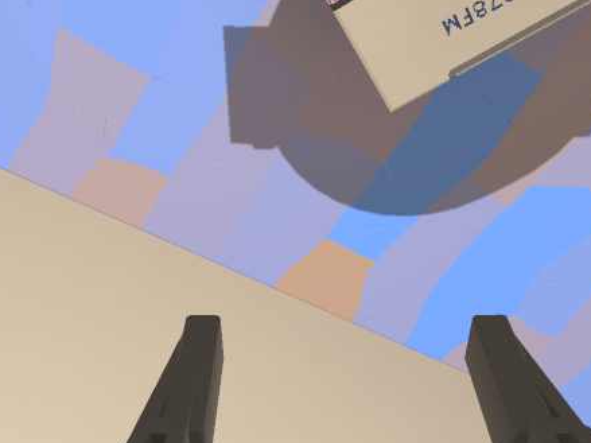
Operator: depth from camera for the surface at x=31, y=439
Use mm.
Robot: The camera depth at the surface at x=31, y=439 is 489 millimetres.
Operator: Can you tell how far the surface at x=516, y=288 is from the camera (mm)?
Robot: Measured from the camera, the surface at x=516, y=288 is 225 millimetres away.
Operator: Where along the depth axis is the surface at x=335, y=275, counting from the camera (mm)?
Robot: The surface at x=335, y=275 is at a depth of 220 millimetres.
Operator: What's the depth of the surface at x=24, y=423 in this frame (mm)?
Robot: Looking through the camera, the surface at x=24, y=423 is about 496 millimetres away.
